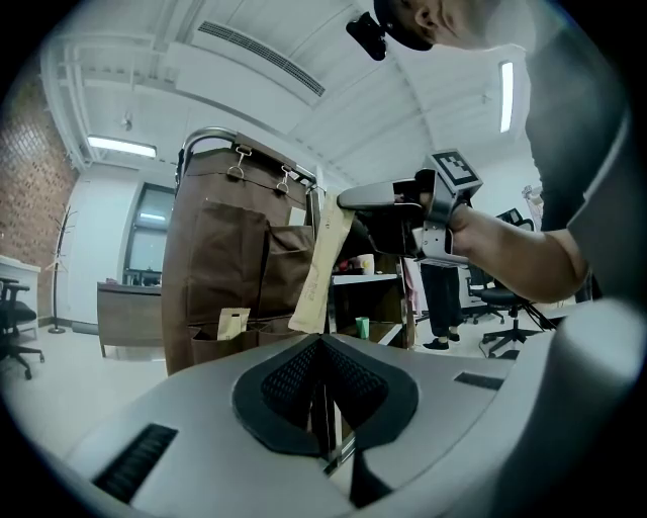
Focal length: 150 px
packet (x, y): (317, 268)
